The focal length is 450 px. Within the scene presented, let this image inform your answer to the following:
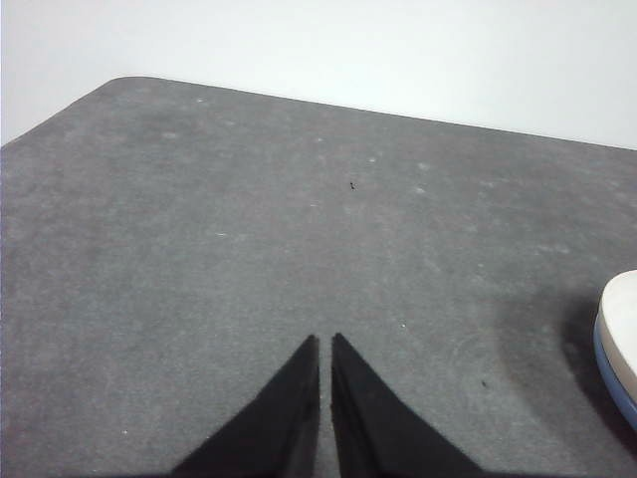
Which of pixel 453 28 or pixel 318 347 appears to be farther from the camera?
pixel 453 28

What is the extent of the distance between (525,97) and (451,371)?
571mm

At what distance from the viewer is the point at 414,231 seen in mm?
420

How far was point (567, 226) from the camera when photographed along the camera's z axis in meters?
0.478

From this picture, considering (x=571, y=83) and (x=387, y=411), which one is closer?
(x=387, y=411)

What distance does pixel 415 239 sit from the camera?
0.408 metres

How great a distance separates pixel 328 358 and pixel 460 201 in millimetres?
281

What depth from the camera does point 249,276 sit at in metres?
0.331

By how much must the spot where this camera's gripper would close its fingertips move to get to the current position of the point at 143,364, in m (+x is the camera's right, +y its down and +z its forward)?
(-0.102, 0.040, 0.130)

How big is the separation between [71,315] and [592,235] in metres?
0.473

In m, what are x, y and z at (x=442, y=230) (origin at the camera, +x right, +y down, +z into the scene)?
(0.111, -0.009, 0.429)

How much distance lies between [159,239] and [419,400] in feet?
0.735

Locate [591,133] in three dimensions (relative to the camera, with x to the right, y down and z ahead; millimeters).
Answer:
(433, -172, 741)

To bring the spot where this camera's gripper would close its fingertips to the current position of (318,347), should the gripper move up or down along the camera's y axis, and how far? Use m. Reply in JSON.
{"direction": "down", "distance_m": 0.038}

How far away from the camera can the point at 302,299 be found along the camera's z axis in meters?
0.318

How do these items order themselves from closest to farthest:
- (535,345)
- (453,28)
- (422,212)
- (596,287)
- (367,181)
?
(535,345)
(596,287)
(422,212)
(367,181)
(453,28)

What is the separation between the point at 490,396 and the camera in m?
0.269

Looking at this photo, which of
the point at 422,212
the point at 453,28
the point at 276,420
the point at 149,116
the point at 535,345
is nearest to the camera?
the point at 276,420

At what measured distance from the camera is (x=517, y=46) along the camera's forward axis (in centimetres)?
66.4

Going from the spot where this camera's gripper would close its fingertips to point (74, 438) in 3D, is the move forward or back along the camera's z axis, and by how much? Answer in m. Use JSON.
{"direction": "forward", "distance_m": 0.089}

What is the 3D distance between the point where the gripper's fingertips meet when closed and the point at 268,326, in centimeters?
17.5

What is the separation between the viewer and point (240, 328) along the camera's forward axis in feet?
0.939

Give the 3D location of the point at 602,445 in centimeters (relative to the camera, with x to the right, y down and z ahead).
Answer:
(15.4, 11.5, 25.2)

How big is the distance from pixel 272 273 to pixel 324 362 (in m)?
0.091

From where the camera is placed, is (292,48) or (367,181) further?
(292,48)

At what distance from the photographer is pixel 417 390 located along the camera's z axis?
265mm

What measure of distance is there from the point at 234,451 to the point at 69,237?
0.320m
